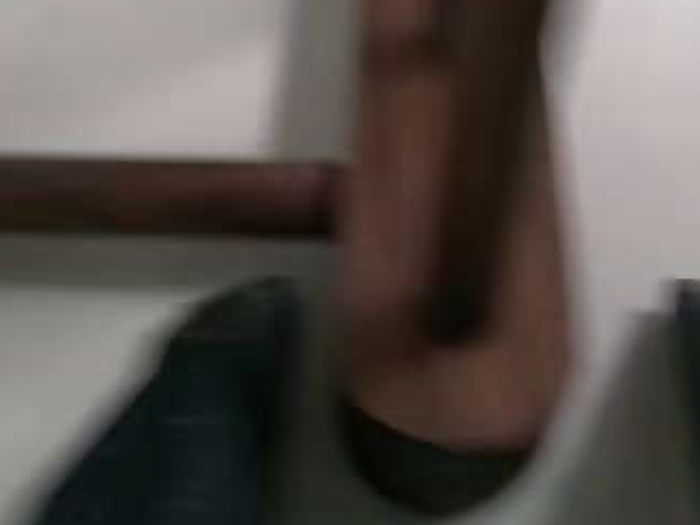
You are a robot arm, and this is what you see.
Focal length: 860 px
Prompt: Along the viewing direction, how far away is the surface at (441, 345)?
A) 1.3 centimetres
B) 8.2 centimetres
C) 2.5 centimetres
D) 4.5 centimetres
Response: B) 8.2 centimetres

Prompt: Along the viewing direction, how far away is the surface at (498, 197)?
A) 22.7 centimetres
B) 7.1 centimetres
C) 40.8 centimetres
D) 12.7 centimetres
Response: B) 7.1 centimetres

Prompt: Along the viewing direction, how far away is the surface at (498, 314)?
A) 8.5 centimetres
B) 5.3 centimetres
Response: A) 8.5 centimetres

Prompt: Along the viewing direction, how far away is the surface at (611, 432)?
A) 14.4 centimetres
B) 9.0 centimetres
Response: B) 9.0 centimetres

